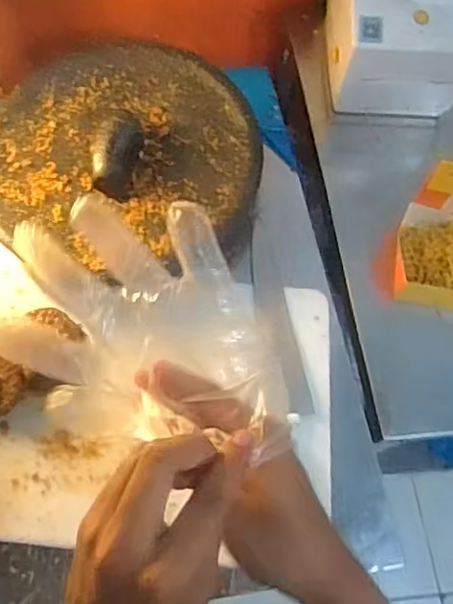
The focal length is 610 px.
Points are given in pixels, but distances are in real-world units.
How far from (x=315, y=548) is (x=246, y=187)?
45.5 centimetres

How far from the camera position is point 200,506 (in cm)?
32.5

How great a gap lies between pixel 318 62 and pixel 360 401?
1.723ft

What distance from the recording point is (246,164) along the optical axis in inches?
29.14

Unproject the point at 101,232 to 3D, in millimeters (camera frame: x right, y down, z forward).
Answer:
(-82, -47, 391)

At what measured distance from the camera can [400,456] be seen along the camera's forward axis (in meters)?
1.399

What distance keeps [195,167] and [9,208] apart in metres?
0.234

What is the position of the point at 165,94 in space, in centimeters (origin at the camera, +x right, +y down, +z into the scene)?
(-8.4, -28.2, 78.7)

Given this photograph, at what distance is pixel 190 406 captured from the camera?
0.413m

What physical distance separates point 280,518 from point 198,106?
559 mm

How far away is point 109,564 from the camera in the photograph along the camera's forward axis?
12.02 inches

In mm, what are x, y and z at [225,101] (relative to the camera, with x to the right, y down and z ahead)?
(-3, -264, 772)

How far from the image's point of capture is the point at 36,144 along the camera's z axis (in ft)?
2.474

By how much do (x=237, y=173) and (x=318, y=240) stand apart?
0.441 ft

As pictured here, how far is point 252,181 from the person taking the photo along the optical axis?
74.3 cm

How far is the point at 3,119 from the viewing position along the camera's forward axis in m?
0.747

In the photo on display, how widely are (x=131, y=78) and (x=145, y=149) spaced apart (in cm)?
11.0

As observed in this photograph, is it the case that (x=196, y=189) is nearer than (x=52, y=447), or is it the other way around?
(x=52, y=447)

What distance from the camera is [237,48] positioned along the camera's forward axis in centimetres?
92.5
